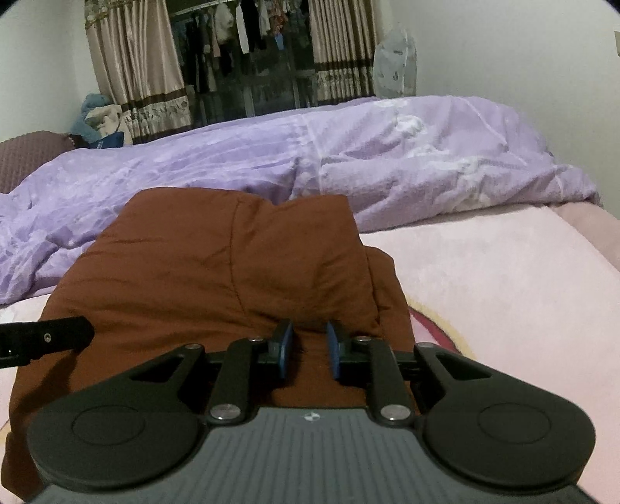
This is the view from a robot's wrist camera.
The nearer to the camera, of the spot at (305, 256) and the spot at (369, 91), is the spot at (305, 256).
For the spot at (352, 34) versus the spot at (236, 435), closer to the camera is the spot at (236, 435).
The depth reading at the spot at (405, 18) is 1572 mm.
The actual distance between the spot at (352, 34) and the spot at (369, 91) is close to 525 mm.
